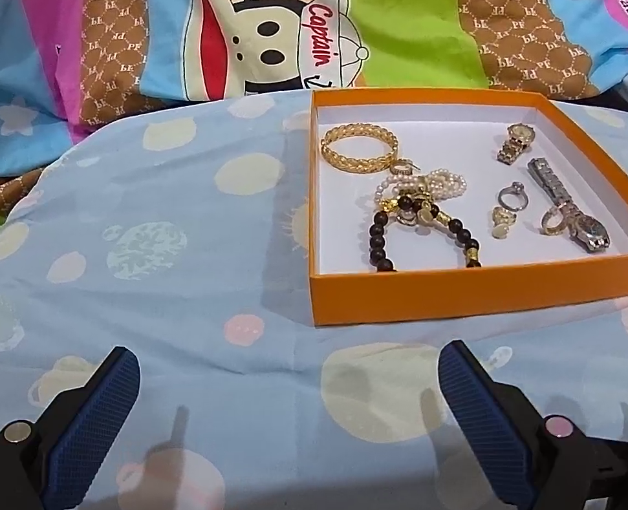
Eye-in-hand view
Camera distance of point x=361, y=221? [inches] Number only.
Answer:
9.0
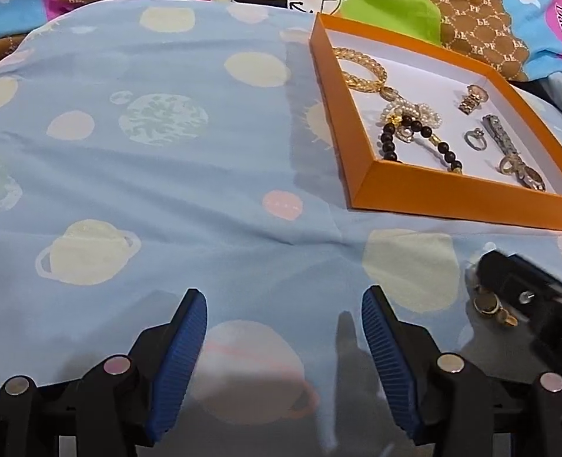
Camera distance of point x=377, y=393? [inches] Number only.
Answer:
4.9
